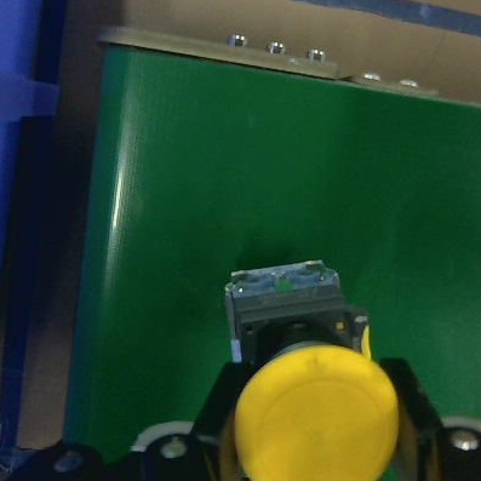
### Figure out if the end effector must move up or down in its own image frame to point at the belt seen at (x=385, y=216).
Up, toward the belt seen at (x=385, y=216).

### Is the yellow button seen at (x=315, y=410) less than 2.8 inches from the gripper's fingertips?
Yes

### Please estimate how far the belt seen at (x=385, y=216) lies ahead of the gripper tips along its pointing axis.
About 2.0 inches.

